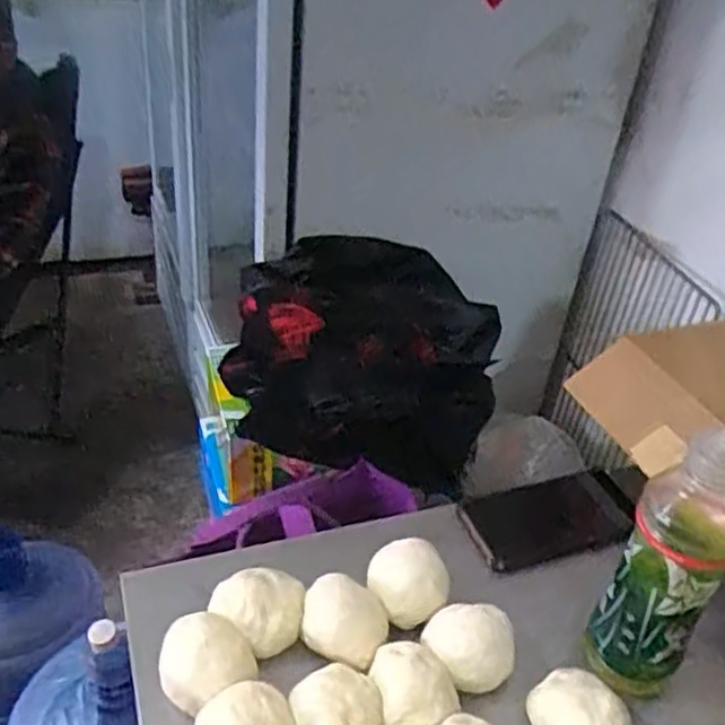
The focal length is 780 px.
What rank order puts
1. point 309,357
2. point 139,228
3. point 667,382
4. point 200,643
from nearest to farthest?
1. point 200,643
2. point 667,382
3. point 309,357
4. point 139,228

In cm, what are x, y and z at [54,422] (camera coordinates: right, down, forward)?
(-73.9, 14.5, 186.7)

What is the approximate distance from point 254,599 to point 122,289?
2.012 meters

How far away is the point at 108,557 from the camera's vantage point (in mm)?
1804

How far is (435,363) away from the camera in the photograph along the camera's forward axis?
41.68 inches

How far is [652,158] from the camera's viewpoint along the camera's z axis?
47.14 inches

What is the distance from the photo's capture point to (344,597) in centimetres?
58.8

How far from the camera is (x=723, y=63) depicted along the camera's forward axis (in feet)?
3.336

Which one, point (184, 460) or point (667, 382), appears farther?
point (184, 460)

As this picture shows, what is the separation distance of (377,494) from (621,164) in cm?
66.7

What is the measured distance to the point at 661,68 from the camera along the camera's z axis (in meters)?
1.139

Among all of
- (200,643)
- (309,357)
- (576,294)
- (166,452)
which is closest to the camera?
(200,643)

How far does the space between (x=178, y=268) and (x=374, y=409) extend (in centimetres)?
167.2

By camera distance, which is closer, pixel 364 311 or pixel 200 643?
pixel 200 643

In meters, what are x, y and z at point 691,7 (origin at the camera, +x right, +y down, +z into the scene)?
(0.450, -0.485, 1.061)

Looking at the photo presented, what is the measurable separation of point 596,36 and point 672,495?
2.645ft

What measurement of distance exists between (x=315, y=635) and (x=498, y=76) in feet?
2.821

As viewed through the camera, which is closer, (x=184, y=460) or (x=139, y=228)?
(x=184, y=460)

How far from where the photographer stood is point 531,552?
70.2 centimetres

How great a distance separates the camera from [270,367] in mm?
1001

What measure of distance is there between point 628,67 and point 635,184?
18.1 cm

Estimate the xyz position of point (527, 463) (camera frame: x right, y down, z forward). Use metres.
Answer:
(0.236, 0.144, 1.109)

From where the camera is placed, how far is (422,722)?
1.719ft
